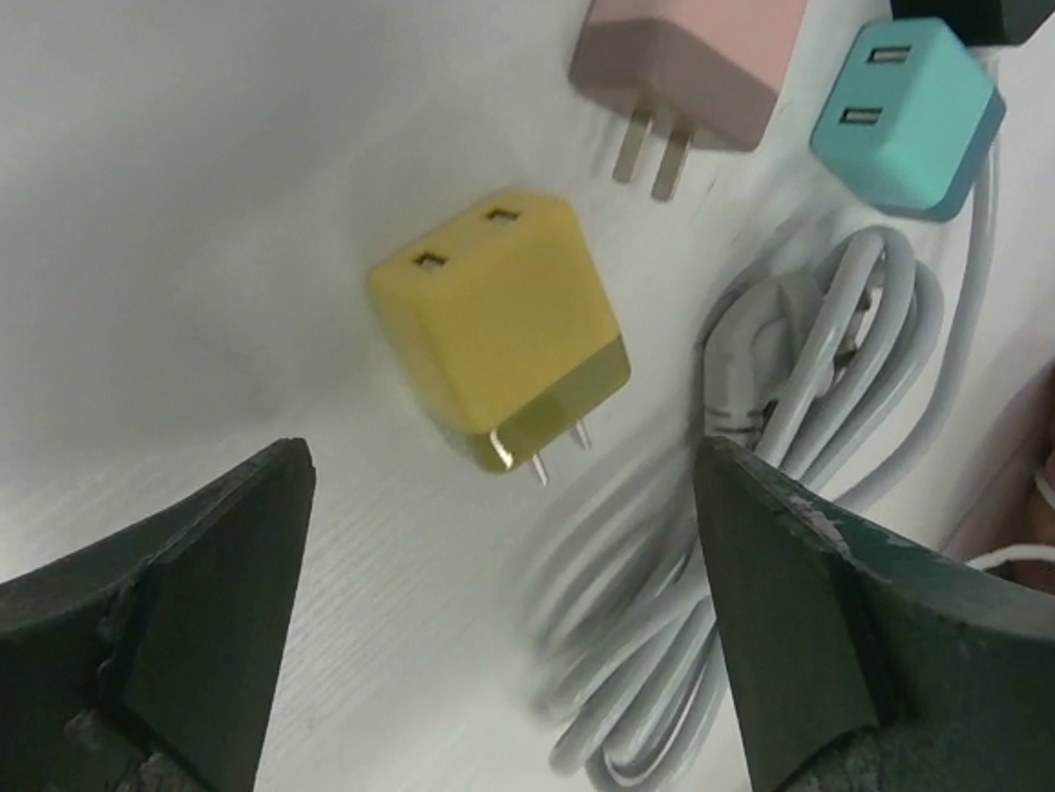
Planning a pinch grasp: is the teal plug @ (911, 117) narrower than the 30 millimeters finger gap? Write 1 for yes and 0 for no.
0
How far apart are the teal plug @ (911, 117) and the pink plug @ (690, 30) in real space, point to point?
Around 86 millimeters
Can you tell me whether the teal plug @ (911, 117) or the pink plug @ (690, 30) is closer to the camera?
The pink plug
